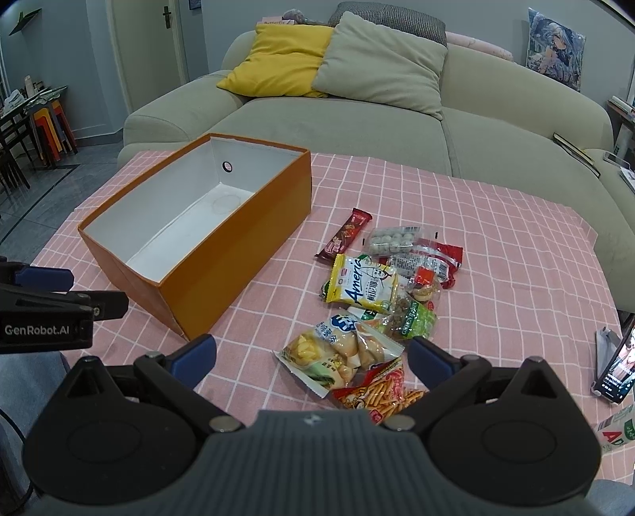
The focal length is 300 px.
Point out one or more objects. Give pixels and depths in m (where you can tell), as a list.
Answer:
- beige sofa [356, 119]: 0.775 m
- potato chip bag [341, 353]: 0.266 m
- red stick-snack bag [380, 391]: 0.260 m
- yellow packet [362, 288]: 0.357 m
- brown wafer bar [345, 235]: 0.438 m
- stand [603, 349]

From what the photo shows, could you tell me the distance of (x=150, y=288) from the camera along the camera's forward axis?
0.851ft

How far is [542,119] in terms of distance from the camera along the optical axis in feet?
2.895

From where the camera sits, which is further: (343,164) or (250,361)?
(343,164)

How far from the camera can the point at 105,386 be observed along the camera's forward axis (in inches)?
2.39

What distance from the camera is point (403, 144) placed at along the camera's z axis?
2.290 feet

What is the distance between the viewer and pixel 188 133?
78.1 cm

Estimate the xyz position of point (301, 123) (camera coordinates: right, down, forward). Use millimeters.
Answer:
(-34, -403, 761)

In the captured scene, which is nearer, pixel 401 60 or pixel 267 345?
pixel 267 345

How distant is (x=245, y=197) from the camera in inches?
20.65

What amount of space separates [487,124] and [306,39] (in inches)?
29.79

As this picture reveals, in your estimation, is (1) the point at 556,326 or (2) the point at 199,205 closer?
(1) the point at 556,326

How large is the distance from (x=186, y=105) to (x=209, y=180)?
52.9 cm

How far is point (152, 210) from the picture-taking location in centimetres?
43.4

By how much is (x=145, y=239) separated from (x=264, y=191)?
0.808ft

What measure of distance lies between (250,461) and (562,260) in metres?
0.612

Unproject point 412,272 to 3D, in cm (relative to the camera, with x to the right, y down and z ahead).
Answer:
(13.4, 0.7, 39.2)

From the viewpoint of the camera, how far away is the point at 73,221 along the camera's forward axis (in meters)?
0.505
